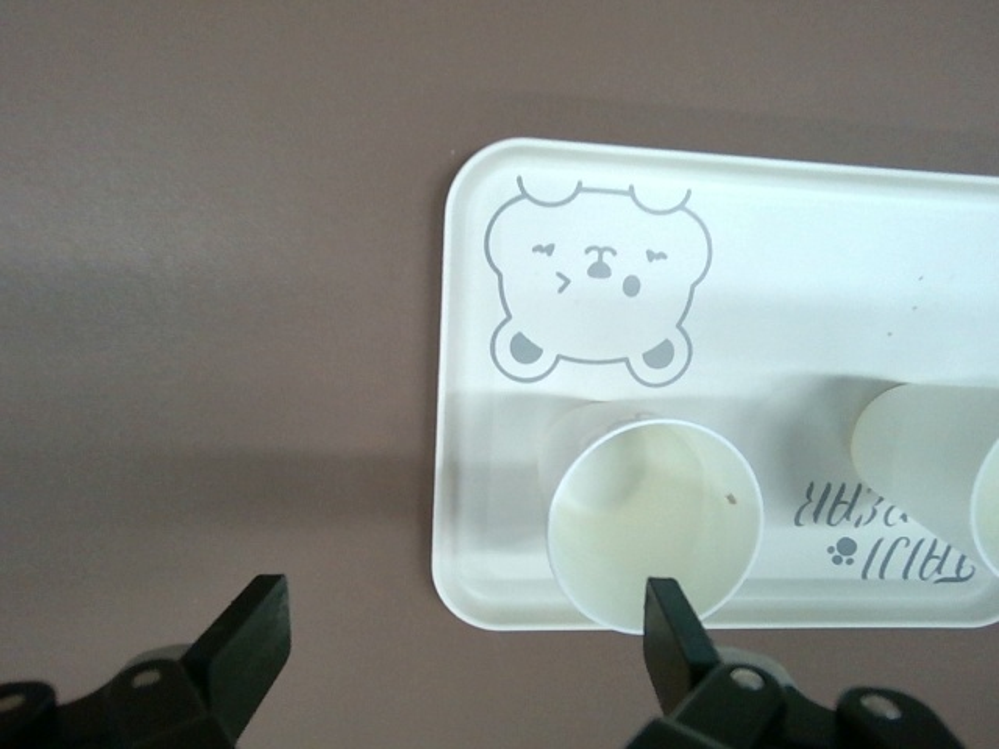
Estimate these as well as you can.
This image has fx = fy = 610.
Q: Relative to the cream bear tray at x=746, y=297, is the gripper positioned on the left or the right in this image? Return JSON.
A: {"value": "left"}
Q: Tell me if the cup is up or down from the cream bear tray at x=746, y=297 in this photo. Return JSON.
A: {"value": "down"}
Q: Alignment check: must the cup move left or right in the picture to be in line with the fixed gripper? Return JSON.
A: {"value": "left"}
